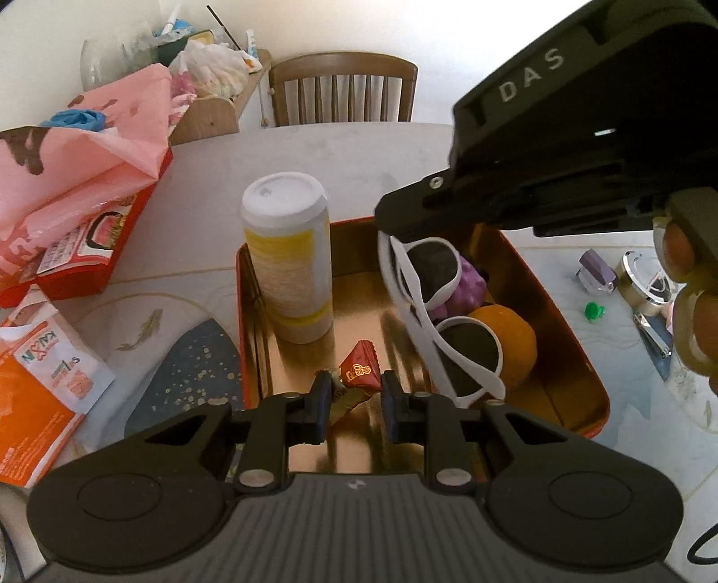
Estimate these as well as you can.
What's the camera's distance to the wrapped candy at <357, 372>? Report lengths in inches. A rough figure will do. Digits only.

6

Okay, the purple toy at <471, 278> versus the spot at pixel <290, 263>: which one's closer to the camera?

spot at pixel <290, 263>

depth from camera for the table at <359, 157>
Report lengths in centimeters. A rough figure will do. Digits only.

41

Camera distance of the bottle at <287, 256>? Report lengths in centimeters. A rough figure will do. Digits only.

16

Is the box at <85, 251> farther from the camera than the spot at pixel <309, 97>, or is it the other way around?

spot at pixel <309, 97>

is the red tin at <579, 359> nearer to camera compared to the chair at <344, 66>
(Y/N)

Y

